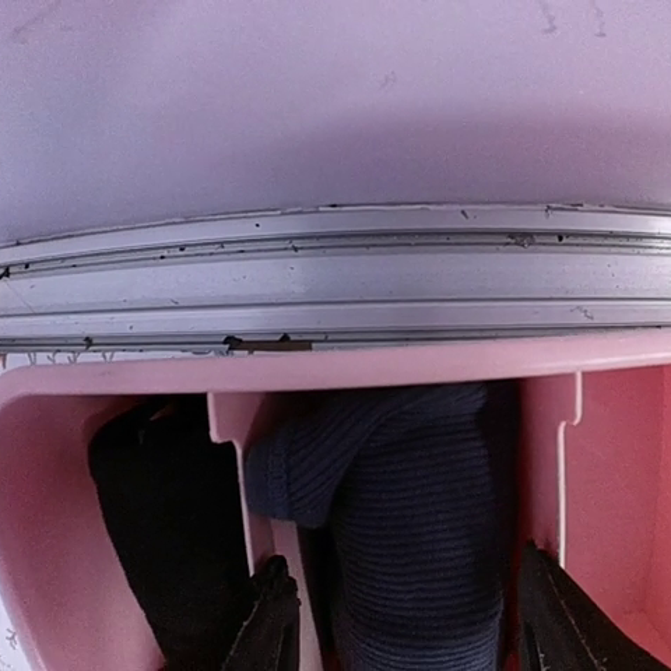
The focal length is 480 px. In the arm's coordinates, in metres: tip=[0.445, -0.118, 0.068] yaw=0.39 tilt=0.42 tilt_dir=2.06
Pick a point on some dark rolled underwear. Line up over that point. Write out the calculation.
Dark rolled underwear: at (413, 505)
Where the gripper would land: (406, 576)
Gap right in the image ~ 0.001 m
Gap up in the image ~ 0.018 m
Image right, in the arm's axes = (cos(yaw), sin(yaw)) = (cos(0.39), sin(0.39)) = (0.925, 0.380)
Image up, in the arm's axes = (-sin(yaw), cos(yaw)) = (-0.380, 0.925)
Move = gap right * image right + gap up * image up = 0.001 * (0.925, 0.380) + 0.018 * (-0.380, 0.925) = (-0.006, 0.017) m
Target = tip + move = (0.445, -0.118) + (-0.006, 0.017) = (0.439, -0.101) m
Length of the move = sqrt((-0.006)**2 + 0.017**2) = 0.018 m
Already lined up (within 0.02 m)? 0.018 < 0.02, so yes
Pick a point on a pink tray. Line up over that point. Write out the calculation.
Pink tray: at (652, 361)
Where the gripper would land: (406, 576)
Gap right in the image ~ 0.038 m
Gap up in the image ~ 0.048 m
Image right, in the arm's axes = (cos(yaw), sin(yaw)) = (cos(0.39), sin(0.39)) = (0.925, 0.380)
Image up, in the arm's axes = (-sin(yaw), cos(yaw)) = (-0.380, 0.925)
Move = gap right * image right + gap up * image up = 0.038 * (0.925, 0.380) + 0.048 * (-0.380, 0.925) = (0.017, 0.059) m
Target = tip + move = (0.445, -0.118) + (0.017, 0.059) = (0.462, -0.059) m
Length of the move = sqrt(0.017**2 + 0.059**2) = 0.061 m
Already lined up (within 0.02 m)? 0.061 >= 0.02, so no
